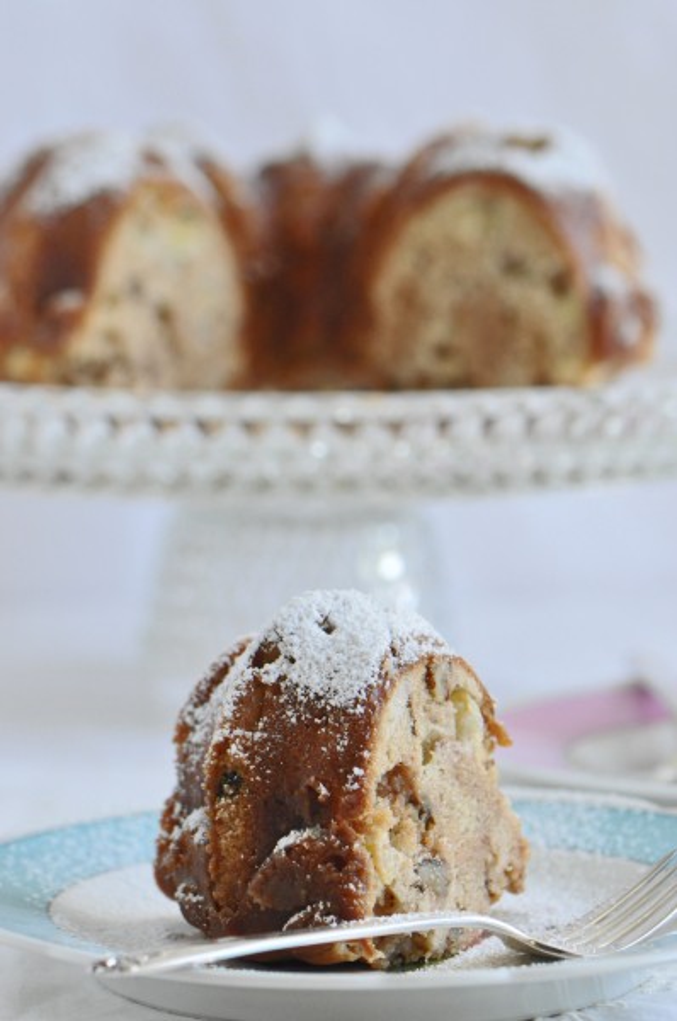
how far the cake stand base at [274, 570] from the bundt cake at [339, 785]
1.7 ft
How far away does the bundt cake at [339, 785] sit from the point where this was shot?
2.5 ft
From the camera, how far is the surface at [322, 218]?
4.5 ft
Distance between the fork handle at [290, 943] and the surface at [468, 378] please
2.2 ft
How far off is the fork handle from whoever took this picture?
2.3 ft
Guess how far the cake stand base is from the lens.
4.2 ft
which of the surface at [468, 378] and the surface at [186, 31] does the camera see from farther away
the surface at [186, 31]
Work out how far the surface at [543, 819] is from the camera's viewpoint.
2.8 ft
